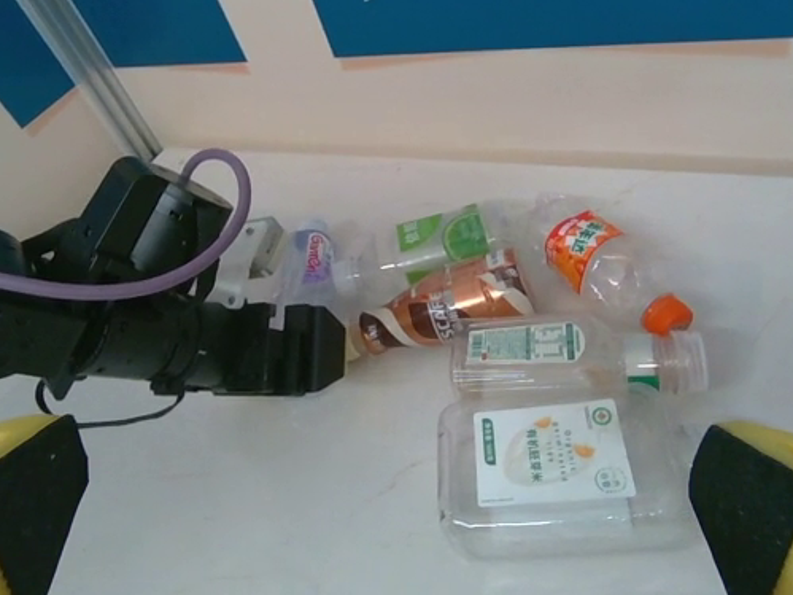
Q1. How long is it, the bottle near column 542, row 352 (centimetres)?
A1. Roughly 15.9 centimetres

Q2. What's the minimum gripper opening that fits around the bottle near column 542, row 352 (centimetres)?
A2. Roughly 5.0 centimetres

